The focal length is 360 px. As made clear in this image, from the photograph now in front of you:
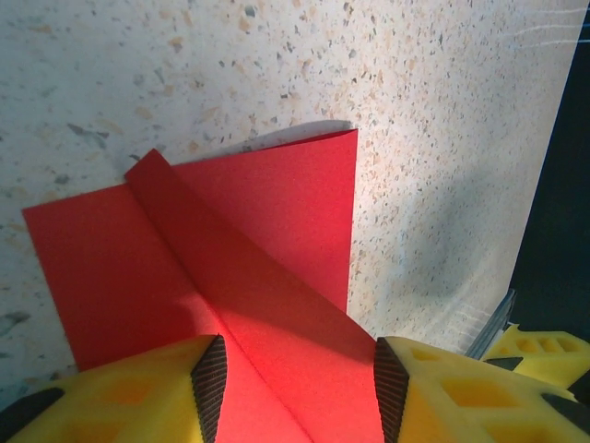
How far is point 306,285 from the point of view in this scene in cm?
9.2

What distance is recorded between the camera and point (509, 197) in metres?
0.359

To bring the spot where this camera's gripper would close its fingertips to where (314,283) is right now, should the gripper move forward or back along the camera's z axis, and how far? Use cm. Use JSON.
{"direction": "forward", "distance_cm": 3.6}

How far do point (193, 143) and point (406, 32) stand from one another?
99mm

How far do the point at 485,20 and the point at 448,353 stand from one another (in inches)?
7.36

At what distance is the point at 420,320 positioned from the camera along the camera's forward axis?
0.791ft

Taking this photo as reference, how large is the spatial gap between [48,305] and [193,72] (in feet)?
0.176

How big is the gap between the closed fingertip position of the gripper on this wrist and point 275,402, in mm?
42

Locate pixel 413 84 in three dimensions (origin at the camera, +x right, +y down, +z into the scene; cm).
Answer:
(4.9, -5.6, 14.8)

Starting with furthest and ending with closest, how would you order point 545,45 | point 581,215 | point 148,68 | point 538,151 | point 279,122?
point 581,215
point 538,151
point 545,45
point 279,122
point 148,68

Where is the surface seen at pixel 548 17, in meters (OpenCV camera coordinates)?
(0.203, -0.163, 0.285)

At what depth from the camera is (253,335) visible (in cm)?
9.6

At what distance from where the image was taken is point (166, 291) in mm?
84

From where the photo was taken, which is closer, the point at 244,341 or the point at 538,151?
the point at 244,341

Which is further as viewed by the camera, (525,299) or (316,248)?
(525,299)

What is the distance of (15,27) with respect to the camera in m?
0.053

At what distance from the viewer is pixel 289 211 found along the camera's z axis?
10.8 centimetres

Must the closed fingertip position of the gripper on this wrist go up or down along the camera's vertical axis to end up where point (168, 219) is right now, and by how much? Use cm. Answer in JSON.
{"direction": "up", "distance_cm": 3.5}

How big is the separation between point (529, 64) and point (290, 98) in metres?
0.278

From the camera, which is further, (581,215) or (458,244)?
(581,215)

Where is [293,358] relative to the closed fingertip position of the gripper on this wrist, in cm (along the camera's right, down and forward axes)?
(-0.2, 0.4, 0.7)

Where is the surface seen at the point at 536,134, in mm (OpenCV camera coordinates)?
(258, -92, 378)

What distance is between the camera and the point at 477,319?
40.5 cm

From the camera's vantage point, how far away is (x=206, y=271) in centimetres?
8.6

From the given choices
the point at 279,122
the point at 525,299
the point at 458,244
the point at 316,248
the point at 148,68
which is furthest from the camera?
the point at 525,299

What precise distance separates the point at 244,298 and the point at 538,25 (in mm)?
316
